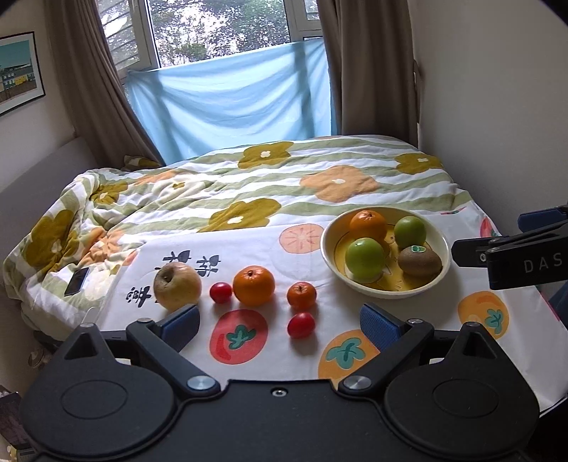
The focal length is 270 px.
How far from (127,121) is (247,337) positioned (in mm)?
1709

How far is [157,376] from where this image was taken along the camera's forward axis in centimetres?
6.0

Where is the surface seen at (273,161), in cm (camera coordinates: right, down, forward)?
(-2.9, -39.8, 119.7)

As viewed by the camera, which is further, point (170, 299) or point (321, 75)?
point (321, 75)

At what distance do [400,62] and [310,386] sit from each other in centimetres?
165.0

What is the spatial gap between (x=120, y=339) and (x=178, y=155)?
183.9cm

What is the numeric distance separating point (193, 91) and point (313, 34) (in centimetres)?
82.9

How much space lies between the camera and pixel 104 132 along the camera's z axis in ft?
4.61

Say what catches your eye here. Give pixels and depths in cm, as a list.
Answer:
- small mandarin [302, 295]: 33.0 cm
- phone [77, 281]: 74.1 cm
- yellowish apple [178, 286]: 33.4 cm
- floral quilt [320, 167]: 107.5 cm

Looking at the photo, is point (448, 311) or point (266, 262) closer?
point (448, 311)

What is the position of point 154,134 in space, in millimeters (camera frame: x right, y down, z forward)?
(-859, -777, 1567)

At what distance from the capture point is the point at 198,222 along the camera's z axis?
921 millimetres

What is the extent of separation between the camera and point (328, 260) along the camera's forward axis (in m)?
0.36

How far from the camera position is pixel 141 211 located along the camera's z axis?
1061 millimetres

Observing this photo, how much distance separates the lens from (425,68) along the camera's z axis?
3.305ft

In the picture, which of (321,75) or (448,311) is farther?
(321,75)

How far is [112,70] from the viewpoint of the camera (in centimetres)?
114.1

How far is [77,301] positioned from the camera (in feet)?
2.17
